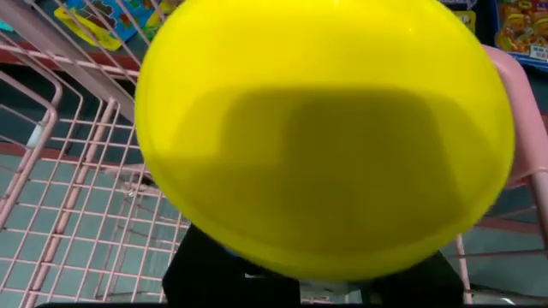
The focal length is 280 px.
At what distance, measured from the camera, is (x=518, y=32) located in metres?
0.42

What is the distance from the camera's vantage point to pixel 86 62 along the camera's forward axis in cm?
26.6

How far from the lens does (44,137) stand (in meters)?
0.30

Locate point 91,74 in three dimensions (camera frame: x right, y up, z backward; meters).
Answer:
(-0.187, 0.082, -0.281)

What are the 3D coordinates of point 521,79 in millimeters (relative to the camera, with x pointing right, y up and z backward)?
(132, 41, -153)

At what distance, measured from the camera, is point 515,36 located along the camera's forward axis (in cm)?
41.7

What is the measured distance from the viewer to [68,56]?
256mm

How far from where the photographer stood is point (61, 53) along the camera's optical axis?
0.831ft

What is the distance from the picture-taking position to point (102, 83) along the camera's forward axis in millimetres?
295

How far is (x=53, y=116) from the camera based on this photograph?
1.021ft

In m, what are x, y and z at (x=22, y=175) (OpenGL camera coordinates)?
(-0.260, -0.020, -0.284)

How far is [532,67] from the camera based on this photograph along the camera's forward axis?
40.8 centimetres
